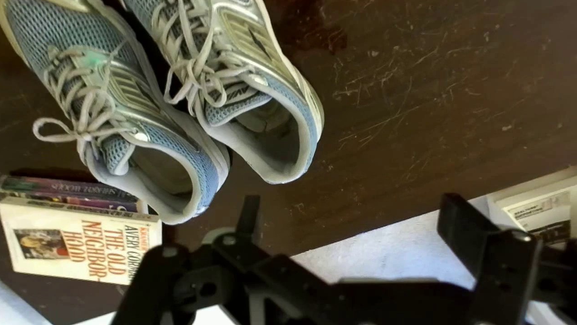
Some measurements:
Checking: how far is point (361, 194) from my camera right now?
Roughly 43.6 cm
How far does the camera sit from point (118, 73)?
Roughly 29.6 cm
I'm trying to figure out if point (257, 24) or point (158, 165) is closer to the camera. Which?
Point (257, 24)
